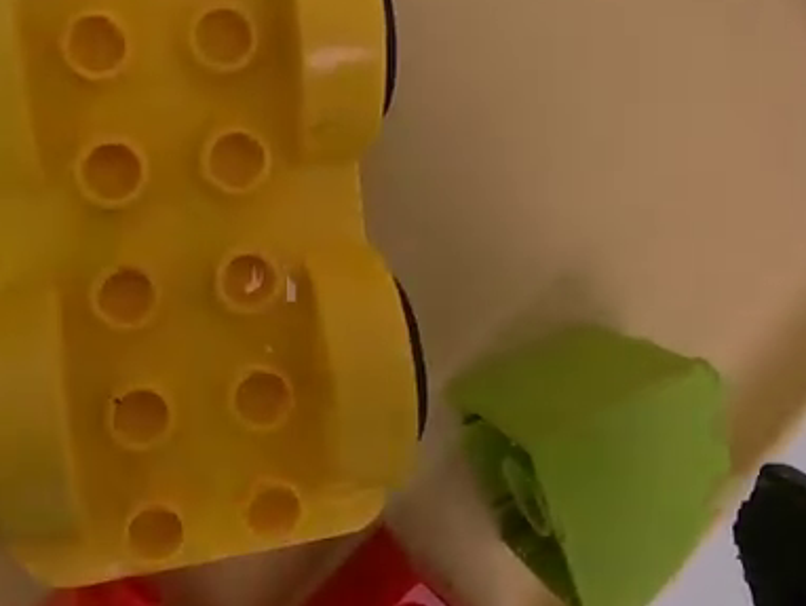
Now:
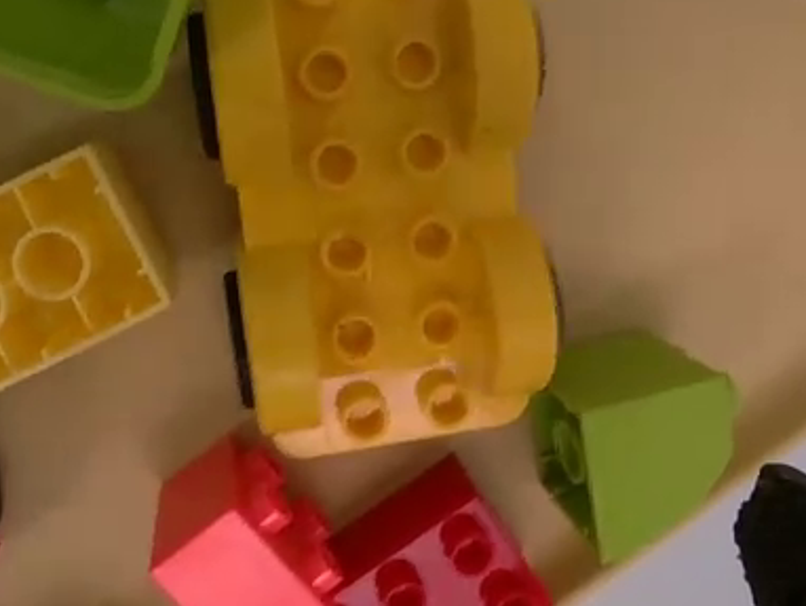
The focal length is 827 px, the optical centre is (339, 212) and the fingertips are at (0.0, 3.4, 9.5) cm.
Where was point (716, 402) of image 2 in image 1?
[693, 399]
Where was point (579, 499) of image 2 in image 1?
[551, 556]
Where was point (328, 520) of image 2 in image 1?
out of view
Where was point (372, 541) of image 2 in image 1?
out of view
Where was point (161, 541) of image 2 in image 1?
out of view
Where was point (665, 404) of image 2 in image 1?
[633, 412]
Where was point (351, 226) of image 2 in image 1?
[134, 258]
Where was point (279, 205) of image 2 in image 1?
[29, 226]
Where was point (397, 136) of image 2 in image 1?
[199, 134]
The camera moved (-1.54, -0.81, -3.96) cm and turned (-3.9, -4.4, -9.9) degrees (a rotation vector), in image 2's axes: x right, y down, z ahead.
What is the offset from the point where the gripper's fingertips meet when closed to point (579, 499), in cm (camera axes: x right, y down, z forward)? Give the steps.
Same point in image 1: (551, 556)
Lens distortion: small
With the camera's turn undone = (551, 556) rotated by (3.9, 4.4, 9.9) degrees = (555, 534)
Shift in y = 534 - 499 = 35 px
Pixels from centre = 534 - 212 = 322 px
Depth = (focal length * move down - pixels from centre * move ahead) / shift = (827 * (-0.81) - 322 * (-3.96)) / 35 = (-669.87 - (-1275.12)) / 35 = 605.25 / 35 = 17.3 cm
Right of the camera = (x - centre x) * depth / focal length = (579 - 339) * 17.3 / 827 = 5.0 cm
Down from the camera = (y - centre y) * depth / focal length = (499 - 212) * 17.3 / 827 = 6.0 cm
Offset = (right, down, depth) - fingertips = (5.0, 6.0, 17.3) - (0.0, 3.4, 9.5) = (5.0, 2.6, 7.8) cm
Between the fingers? no
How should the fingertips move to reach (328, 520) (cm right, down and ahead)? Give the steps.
Same point in image 1: out of view, so can't triangulate
Depth ~ 18.2 cm
Right of the camera = (x - centre x) * depth / focal length = (328 - 339) * 18.2 / 827 = -0.2 cm
Down from the camera = (y - centre y) * depth / focal length = (520 - 212) * 18.2 / 827 = 6.8 cm
Offset = (right, down, depth) - fingertips = (-0.2, 6.8, 18.2) - (0.0, 3.4, 9.5) = (-0.2, 3.4, 8.7) cm
Between the fingers? no
